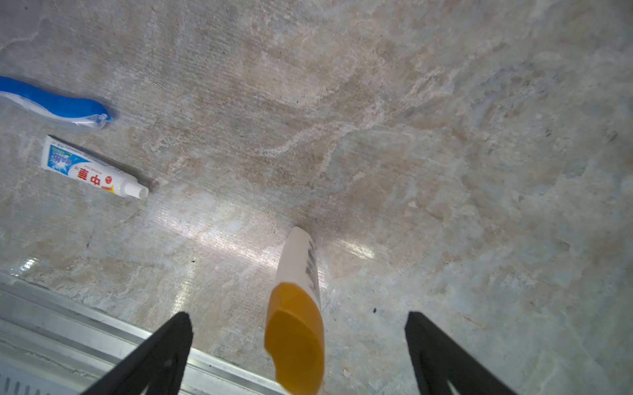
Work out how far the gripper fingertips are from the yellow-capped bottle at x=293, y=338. Approximately 0.007 m
